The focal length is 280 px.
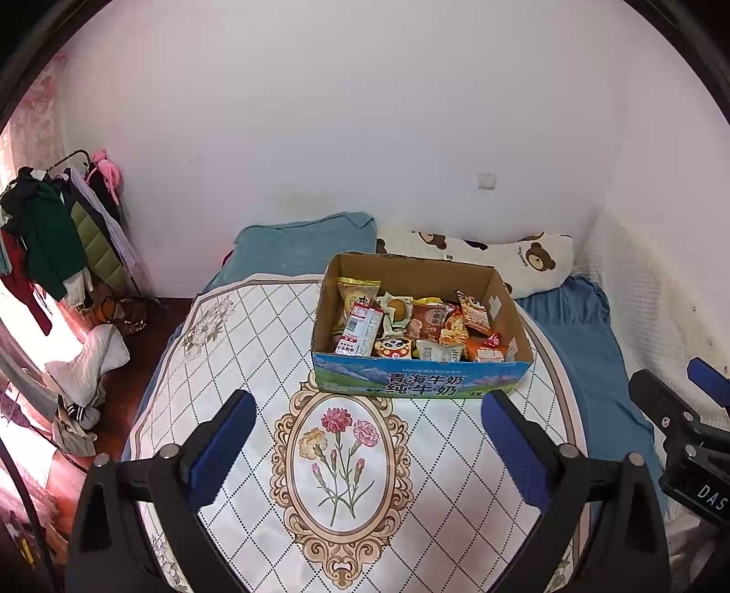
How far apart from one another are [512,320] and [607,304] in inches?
42.03

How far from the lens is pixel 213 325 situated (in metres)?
0.552

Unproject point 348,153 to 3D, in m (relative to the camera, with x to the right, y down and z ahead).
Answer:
(-0.085, -0.677, 1.084)

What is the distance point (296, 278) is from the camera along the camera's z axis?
64.3 centimetres

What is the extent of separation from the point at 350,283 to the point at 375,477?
360mm

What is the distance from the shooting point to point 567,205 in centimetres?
110.1

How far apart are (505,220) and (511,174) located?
240mm

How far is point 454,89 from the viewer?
2.747 ft

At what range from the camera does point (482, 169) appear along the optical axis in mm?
1076

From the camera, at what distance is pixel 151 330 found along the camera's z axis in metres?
1.538

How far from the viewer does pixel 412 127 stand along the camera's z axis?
3.232ft

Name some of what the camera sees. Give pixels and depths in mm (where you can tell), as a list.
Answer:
- clothes rack (59, 238)
- cardboard milk carton box (419, 381): 397 mm
- round table (219, 356): 481 mm

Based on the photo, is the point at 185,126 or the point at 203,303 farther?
the point at 185,126

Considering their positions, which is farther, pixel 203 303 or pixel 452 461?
pixel 203 303

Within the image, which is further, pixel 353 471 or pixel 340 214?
pixel 340 214

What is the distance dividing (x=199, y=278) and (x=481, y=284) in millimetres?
1714

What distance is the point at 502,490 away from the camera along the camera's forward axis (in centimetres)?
32.9

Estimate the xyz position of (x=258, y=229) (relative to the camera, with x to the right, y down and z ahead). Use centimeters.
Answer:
(-55.9, -41.0, 131.9)
